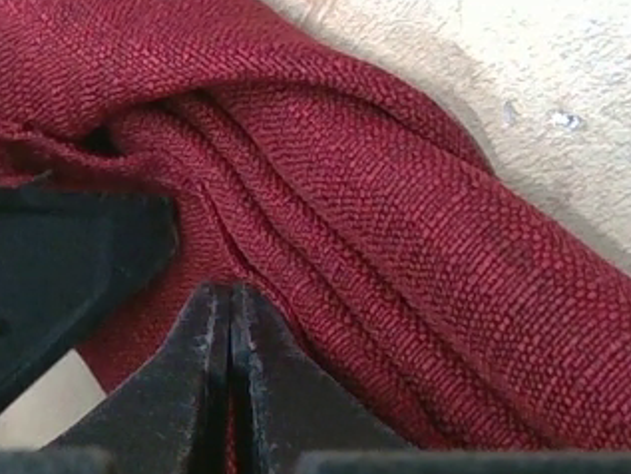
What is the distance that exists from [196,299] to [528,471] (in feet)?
0.33

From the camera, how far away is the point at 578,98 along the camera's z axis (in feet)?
0.37

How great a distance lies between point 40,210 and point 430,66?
0.07 m

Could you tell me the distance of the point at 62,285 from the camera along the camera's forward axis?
5.77 inches

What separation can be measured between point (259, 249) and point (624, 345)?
0.06m

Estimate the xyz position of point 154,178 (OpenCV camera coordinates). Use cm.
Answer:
(-2.9, -1.0, 15.2)

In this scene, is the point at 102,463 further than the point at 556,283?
No

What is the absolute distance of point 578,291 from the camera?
0.11m

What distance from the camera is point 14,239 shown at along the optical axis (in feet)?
0.47

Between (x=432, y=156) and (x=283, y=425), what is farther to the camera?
(x=432, y=156)

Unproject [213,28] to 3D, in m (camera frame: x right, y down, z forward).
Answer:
(-0.016, -0.032, 0.133)

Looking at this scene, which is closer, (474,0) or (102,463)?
(102,463)

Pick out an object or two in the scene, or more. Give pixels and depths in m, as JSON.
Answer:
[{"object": "dark red napkin", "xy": [419, 237], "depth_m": 0.118}]

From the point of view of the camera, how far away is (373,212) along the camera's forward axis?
0.401ft

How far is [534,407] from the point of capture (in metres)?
0.11

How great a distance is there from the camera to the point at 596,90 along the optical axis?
110 mm

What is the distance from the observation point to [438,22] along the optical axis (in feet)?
0.41
